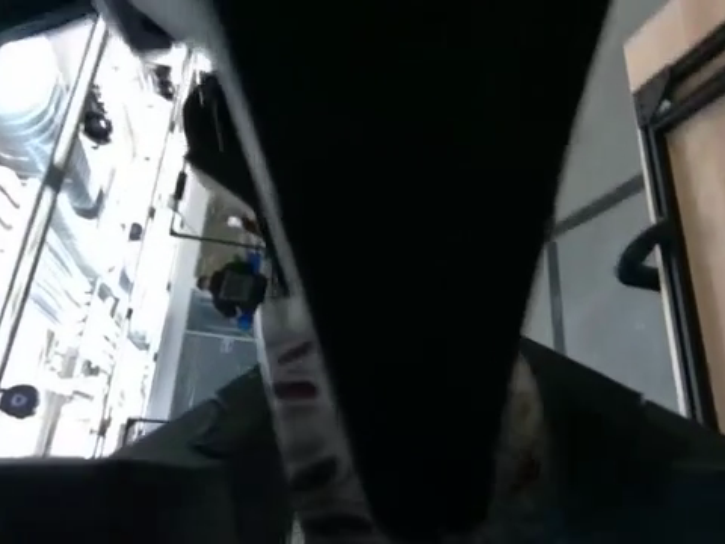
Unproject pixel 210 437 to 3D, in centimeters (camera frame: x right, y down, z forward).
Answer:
(-1.9, 2.1, 6.2)

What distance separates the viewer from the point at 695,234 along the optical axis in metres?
0.565

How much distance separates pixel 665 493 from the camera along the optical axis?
0.057 m

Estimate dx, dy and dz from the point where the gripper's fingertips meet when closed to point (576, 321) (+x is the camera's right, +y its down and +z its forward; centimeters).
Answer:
(90.9, 19.2, 196.6)

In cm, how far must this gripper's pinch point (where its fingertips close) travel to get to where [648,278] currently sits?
62.0

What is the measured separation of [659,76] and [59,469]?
781 mm

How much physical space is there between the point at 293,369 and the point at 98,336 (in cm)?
401.5

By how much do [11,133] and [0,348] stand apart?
3.544 ft

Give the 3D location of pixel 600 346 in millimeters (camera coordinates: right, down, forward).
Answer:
(945, 297, 1902)

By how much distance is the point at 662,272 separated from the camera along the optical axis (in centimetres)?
58.6

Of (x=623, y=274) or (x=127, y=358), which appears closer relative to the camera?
(x=623, y=274)

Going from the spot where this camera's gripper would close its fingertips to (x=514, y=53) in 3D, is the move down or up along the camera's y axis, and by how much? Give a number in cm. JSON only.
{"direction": "up", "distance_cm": 3.8}

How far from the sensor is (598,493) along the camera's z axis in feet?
0.230

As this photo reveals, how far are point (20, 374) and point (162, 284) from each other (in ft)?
3.735

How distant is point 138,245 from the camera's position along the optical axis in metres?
3.814

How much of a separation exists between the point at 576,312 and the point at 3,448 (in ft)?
11.177

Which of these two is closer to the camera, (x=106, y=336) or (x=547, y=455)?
(x=547, y=455)

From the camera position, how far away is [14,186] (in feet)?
7.580

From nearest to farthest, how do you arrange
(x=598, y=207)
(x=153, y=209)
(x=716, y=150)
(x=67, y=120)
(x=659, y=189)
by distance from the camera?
(x=716, y=150), (x=659, y=189), (x=598, y=207), (x=67, y=120), (x=153, y=209)

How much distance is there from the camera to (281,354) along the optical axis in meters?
0.067

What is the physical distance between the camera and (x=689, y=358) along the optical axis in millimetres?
529

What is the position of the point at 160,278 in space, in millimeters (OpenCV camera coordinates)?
(-1589, 55, 3893)

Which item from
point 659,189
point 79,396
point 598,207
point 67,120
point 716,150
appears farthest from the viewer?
point 79,396

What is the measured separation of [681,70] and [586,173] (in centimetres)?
173.1

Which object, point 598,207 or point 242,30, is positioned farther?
point 598,207

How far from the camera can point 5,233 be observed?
226.0 centimetres

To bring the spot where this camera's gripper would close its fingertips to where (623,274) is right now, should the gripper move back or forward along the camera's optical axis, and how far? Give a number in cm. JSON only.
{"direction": "forward", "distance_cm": 50.3}
